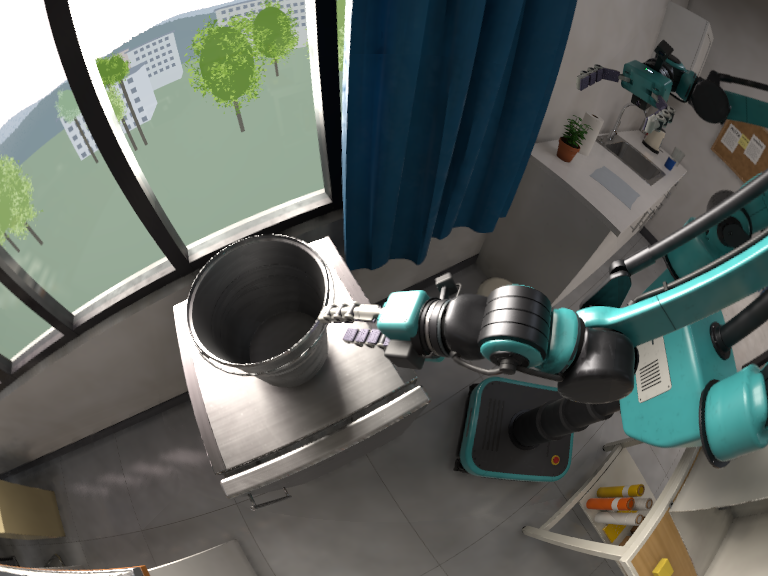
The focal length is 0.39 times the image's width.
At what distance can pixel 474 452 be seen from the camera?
1098 mm

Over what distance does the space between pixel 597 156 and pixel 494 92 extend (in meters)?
1.08

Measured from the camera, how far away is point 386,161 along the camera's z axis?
0.74 metres

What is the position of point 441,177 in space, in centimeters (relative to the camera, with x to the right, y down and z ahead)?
(17.0, -32.7, 83.0)

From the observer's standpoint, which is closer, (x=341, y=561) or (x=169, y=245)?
(x=169, y=245)

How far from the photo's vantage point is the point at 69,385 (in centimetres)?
74.6

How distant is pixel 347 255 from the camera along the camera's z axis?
105.3 centimetres

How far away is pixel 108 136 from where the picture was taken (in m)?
0.42

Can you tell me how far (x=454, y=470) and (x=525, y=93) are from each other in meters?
1.56

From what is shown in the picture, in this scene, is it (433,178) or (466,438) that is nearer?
(433,178)

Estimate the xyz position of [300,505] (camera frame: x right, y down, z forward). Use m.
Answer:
(-0.401, 1.043, 1.128)

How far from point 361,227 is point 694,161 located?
9.987 feet

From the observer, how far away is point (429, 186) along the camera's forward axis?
2.827 feet

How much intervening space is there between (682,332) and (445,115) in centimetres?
73.8

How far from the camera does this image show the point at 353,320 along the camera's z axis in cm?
37.2

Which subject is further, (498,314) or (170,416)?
(170,416)

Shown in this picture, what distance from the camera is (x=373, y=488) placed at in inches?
47.23

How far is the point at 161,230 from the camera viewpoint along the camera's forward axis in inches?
27.70

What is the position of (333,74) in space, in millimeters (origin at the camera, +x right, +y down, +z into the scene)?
(-135, -569, 647)

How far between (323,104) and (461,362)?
29.95 inches

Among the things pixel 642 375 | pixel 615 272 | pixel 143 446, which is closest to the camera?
pixel 615 272

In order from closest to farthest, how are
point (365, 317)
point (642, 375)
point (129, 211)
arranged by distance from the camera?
point (365, 317)
point (642, 375)
point (129, 211)

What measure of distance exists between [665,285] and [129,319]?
51.54 inches
